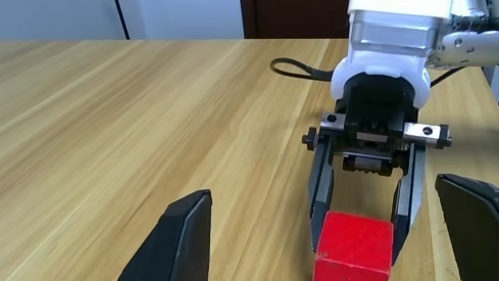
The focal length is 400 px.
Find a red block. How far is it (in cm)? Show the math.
Pixel: (355, 244)
Edges: (317, 257), (389, 271)
Span in pixels = sqrt((389 - 317)^2 + (271 - 257)^2) = 73 px
Physical span: about 3.8 cm
Distance from the camera = focal length * physical span / span in pixels = 400 * 3.8 / 73 = 20.8 cm
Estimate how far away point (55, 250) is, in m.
0.320
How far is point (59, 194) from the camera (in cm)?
38.1
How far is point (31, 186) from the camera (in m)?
0.395
